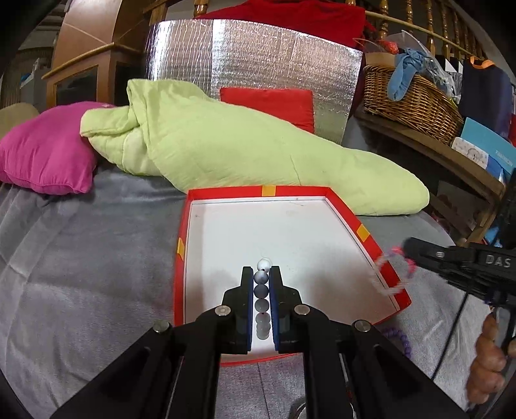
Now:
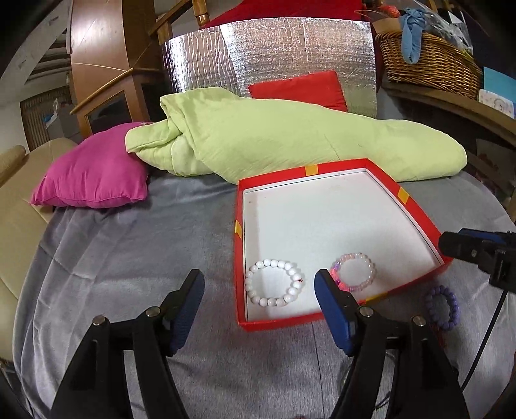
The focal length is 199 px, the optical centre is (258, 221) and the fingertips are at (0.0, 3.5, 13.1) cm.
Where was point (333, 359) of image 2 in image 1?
[282, 402]
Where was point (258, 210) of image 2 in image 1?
[205, 227]
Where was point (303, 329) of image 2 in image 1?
[248, 370]
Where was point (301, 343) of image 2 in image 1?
[246, 384]
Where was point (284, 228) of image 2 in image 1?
[231, 252]
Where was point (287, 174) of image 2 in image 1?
[242, 191]
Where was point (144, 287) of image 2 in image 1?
[76, 300]
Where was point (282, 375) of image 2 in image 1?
[228, 416]
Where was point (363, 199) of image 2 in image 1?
[319, 230]
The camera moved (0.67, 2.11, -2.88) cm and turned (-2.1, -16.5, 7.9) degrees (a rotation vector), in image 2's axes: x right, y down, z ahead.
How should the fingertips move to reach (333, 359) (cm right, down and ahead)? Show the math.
In image 1: (282, 402)
Lens distortion: too large to triangulate
Depth by eye ≈ 14.1 cm
Right of the camera ≈ 7.0 cm
Down from the camera ≈ 12.8 cm
Offset = (right, down, depth) − fingertips = (7.0, 12.8, 14.1) − (0.0, 3.5, 13.1) = (7.0, 9.3, 1.0) cm
Between the fingers? no
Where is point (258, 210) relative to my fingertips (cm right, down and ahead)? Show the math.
In image 1: (205, 227)
Lens distortion: small
With the camera's turn undone = (205, 227) rotated by (2.1, 16.5, -7.9) degrees = (264, 223)
Shift in y = 223 − 210 = 13 px
Pixels from centre = 223 − 221 = 2 px
Depth = (focal length × move down − pixels from centre × move ahead) / shift = (199 × 2.11 − 2 × (-2.88)) / 13 = (419.89 − (-5.76)) / 13 = 425.65 / 13 = 32.7 cm
Right of the camera ≈ 0.1 cm
Down from the camera ≈ -1.7 cm
Offset = (right, down, depth) − fingertips = (0.1, -1.7, 32.7) − (0.0, 3.5, 13.1) = (0.1, -5.2, 19.6) cm
Between the fingers? no
